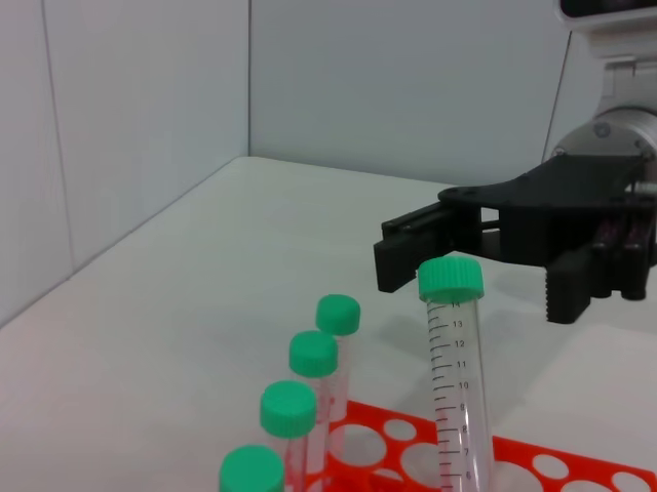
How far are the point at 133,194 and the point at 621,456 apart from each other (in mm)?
455

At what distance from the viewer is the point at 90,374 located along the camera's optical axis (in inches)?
16.20

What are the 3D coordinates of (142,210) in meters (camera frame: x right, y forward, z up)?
(-0.176, 0.616, 0.038)

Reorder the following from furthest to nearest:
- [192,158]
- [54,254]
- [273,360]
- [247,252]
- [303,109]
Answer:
[303,109], [192,158], [247,252], [54,254], [273,360]

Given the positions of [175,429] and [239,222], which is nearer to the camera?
[175,429]

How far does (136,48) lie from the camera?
1.826ft

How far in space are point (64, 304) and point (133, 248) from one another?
0.105m

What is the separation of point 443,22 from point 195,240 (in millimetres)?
391

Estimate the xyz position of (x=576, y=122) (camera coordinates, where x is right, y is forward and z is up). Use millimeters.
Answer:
(300, 743, 149)

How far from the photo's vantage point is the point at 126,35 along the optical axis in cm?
53.9

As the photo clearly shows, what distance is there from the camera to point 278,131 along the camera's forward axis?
32.79 inches

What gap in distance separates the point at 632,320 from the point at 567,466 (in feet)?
0.880

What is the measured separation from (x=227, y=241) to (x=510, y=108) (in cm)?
38.8

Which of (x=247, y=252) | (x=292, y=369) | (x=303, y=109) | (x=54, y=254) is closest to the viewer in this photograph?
(x=292, y=369)

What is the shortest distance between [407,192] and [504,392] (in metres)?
0.372

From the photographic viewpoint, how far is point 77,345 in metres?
0.438

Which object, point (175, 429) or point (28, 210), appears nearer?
point (175, 429)

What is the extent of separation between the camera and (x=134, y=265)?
545mm

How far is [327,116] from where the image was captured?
0.809 metres

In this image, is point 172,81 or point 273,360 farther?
point 172,81

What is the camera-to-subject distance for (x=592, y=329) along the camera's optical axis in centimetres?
50.5

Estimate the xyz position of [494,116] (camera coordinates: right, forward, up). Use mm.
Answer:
(209, 763, 161)

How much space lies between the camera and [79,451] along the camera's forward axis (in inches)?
13.84
